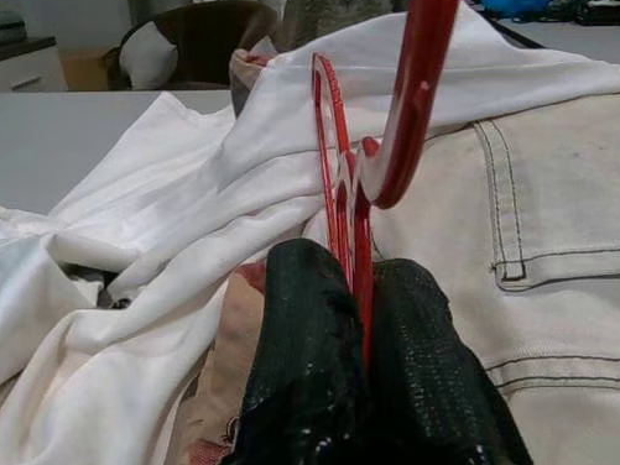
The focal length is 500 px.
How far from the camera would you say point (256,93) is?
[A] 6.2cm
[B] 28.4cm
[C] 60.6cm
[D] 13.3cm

[B] 28.4cm

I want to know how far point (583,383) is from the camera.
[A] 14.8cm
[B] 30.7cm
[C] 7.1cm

[A] 14.8cm

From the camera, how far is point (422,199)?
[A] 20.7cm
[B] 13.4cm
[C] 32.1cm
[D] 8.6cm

[A] 20.7cm

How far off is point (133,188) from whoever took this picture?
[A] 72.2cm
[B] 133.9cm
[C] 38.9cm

[C] 38.9cm

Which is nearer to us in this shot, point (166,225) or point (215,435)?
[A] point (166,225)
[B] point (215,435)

[B] point (215,435)

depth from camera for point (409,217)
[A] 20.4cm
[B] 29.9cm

[A] 20.4cm

